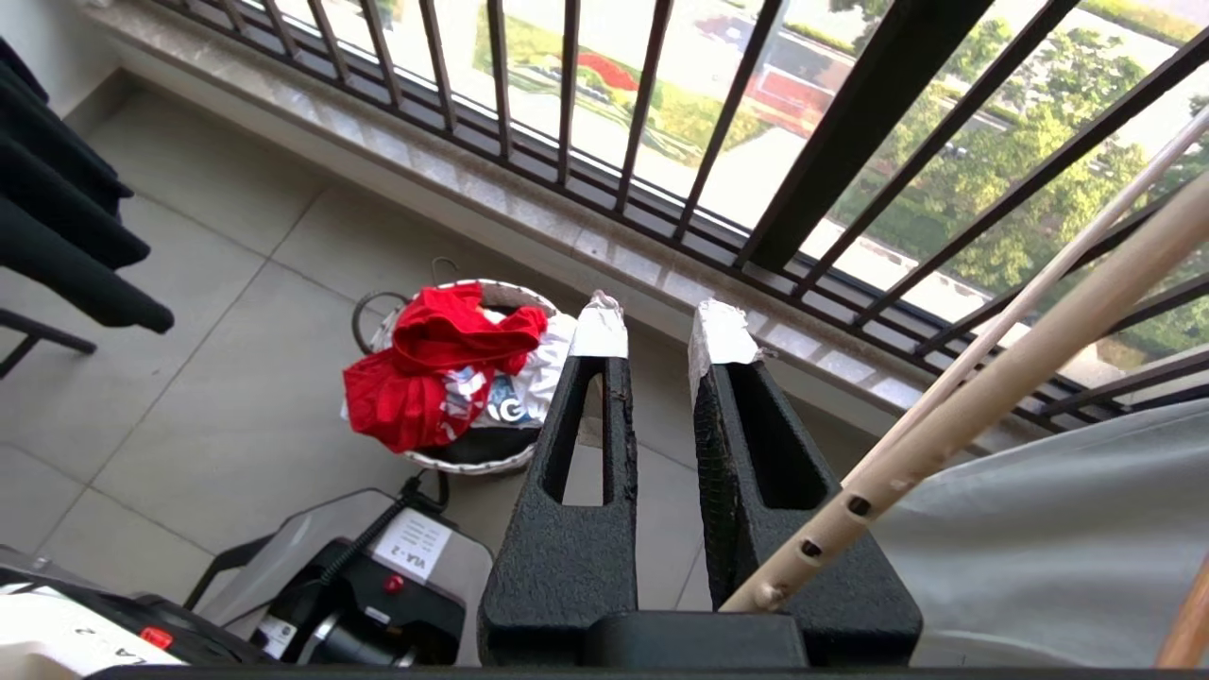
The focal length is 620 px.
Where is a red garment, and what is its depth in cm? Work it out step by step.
Location: (447, 338)
Edges: (397, 322), (483, 404)
Apparent size = √((483 − 397)² + (404 − 322)²) = 119 px
Physical size ≈ 19.6 cm
Distance from the camera = focal length × physical size ÷ apparent size = 620 × 19.6 ÷ 119 = 102.1 cm
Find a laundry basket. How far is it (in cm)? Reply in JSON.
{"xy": [505, 296], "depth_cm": 117.2}
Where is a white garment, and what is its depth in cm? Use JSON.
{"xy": [1047, 541], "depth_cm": 58.4}
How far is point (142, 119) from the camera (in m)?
1.60
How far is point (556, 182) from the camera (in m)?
1.23
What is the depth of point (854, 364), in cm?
120.8
